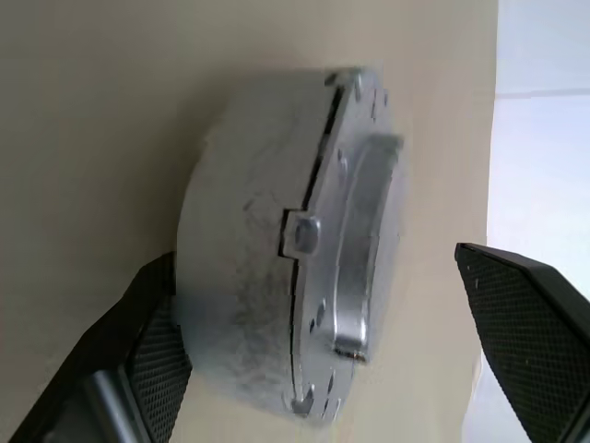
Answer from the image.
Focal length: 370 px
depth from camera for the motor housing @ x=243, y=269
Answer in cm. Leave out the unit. 6.7
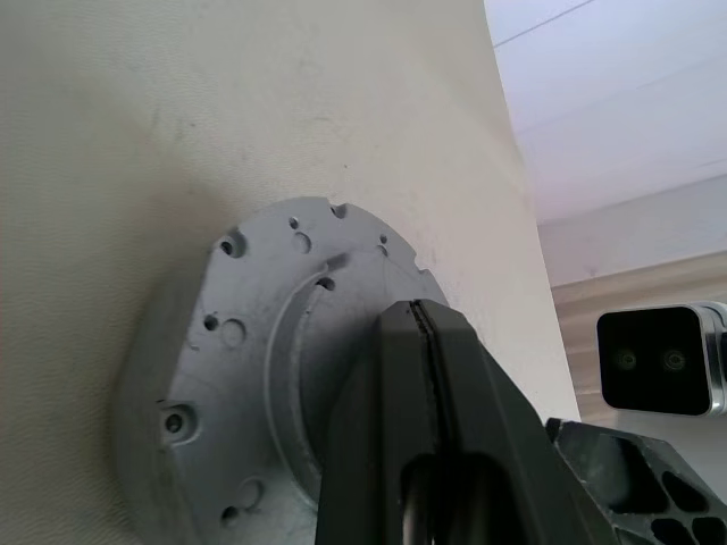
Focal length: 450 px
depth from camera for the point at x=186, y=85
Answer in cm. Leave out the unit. 11.5
